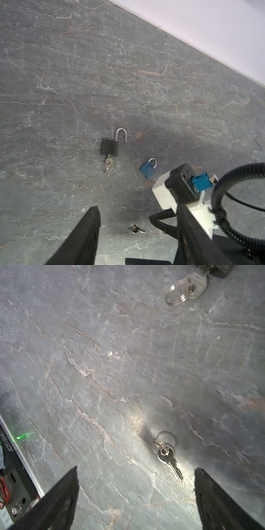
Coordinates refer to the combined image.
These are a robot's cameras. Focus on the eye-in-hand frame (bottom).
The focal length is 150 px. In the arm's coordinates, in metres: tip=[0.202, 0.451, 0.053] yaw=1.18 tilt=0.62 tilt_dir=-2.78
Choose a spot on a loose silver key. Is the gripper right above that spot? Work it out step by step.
Loose silver key: at (168, 458)
Where the gripper would land: (154, 452)
Offset right in the image: about 0.013 m
Offset up in the image: about -0.002 m
Image right, in the arm's axes = (cos(yaw), sin(yaw)) = (cos(1.18), sin(1.18)) = (0.381, 0.925)
Image up, in the arm's axes = (-sin(yaw), cos(yaw)) = (-0.925, 0.381)
Move = offset right * image right + offset up * image up = 0.013 * (0.381, 0.925) + (-0.002) * (-0.925, 0.381) = (0.007, 0.011) m
Target = tip + move = (0.202, 0.451) + (0.007, 0.011) = (0.209, 0.462) m
Length of the move = sqrt(0.007^2 + 0.011^2) = 0.013 m
Lined up (within 0.02 m)? 0.013 < 0.02, so yes
